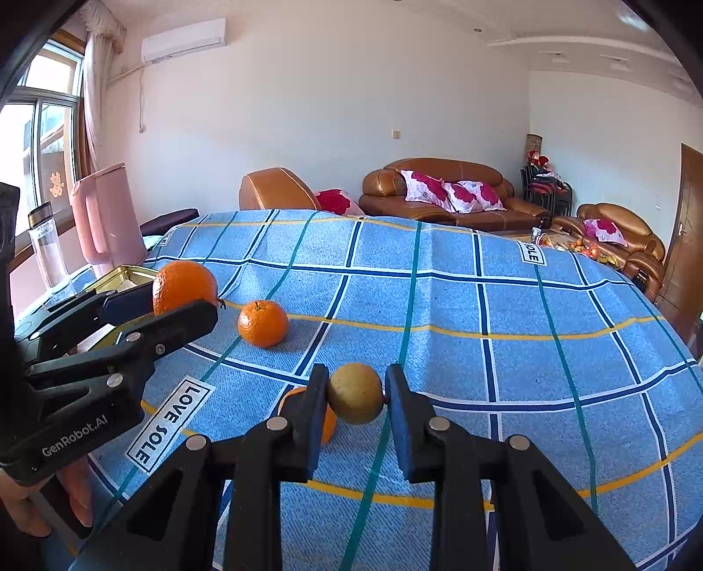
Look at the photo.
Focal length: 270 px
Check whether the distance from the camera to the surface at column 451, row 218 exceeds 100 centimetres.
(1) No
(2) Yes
2
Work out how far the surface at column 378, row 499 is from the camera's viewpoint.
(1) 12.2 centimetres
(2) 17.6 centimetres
1
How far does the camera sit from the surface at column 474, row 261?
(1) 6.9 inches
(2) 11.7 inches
2
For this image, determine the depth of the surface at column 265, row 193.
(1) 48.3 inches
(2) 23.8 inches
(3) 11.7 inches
1
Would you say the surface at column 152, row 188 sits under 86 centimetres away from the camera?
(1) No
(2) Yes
1
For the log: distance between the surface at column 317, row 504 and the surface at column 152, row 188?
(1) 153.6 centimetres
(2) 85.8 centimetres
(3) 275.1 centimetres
3
